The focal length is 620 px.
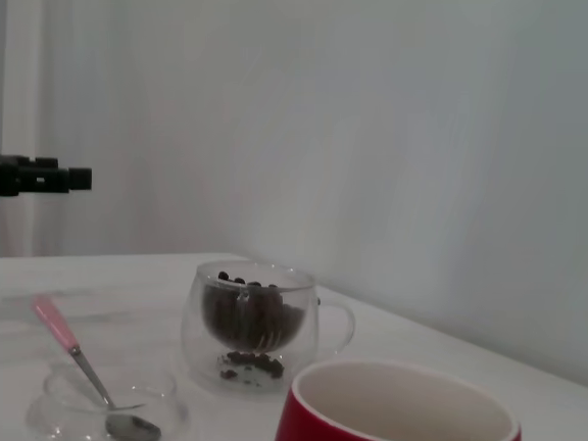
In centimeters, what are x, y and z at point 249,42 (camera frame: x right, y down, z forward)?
(-6.0, -24.2, 84.6)

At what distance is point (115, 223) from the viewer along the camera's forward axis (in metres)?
1.17

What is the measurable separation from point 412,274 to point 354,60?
25.0 centimetres

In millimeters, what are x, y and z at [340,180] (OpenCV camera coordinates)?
(55, -48, 730)

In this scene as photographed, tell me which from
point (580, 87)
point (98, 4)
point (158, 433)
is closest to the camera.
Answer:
point (158, 433)

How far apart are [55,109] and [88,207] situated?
0.827 ft

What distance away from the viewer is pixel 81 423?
34.4 centimetres

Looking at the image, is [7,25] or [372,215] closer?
[372,215]

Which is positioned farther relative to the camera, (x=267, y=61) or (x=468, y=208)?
(x=267, y=61)

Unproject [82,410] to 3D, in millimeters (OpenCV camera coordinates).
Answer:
(-117, 105, 345)

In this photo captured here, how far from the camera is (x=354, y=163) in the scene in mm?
712

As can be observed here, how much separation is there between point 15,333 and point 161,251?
0.54 m

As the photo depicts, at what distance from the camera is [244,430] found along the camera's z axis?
0.37 metres

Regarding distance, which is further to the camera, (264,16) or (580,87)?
(264,16)

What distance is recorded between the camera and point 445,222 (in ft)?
2.04

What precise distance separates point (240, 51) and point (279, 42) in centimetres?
8.4

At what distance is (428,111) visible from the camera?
63.1 cm

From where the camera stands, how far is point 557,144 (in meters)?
0.53

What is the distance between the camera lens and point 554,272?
1.766 ft

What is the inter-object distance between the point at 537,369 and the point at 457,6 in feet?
1.13

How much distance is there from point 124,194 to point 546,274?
0.81 m

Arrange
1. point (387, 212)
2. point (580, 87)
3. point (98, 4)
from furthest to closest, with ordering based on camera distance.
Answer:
point (98, 4) > point (387, 212) > point (580, 87)

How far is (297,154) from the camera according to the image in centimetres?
78.5
